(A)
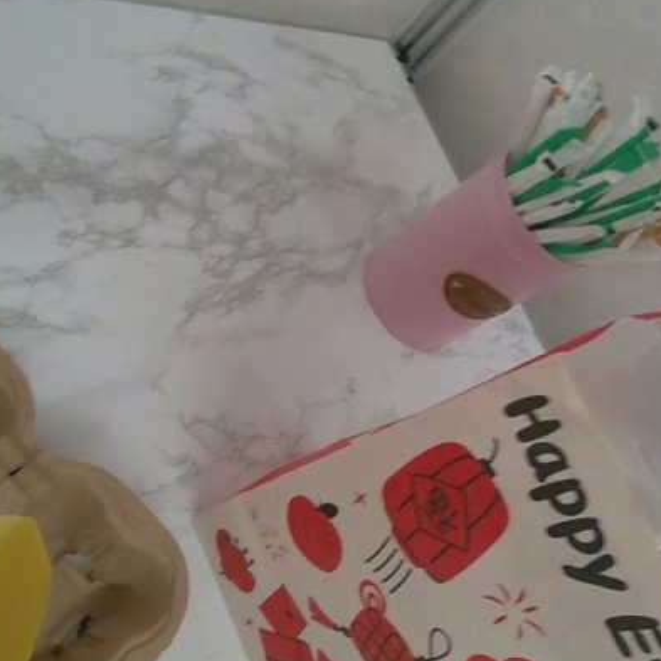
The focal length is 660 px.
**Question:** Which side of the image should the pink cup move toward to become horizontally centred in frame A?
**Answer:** left

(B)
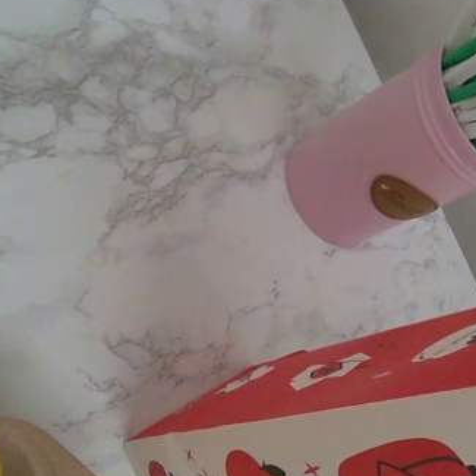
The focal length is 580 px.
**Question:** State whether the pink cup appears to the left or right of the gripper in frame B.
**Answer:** right

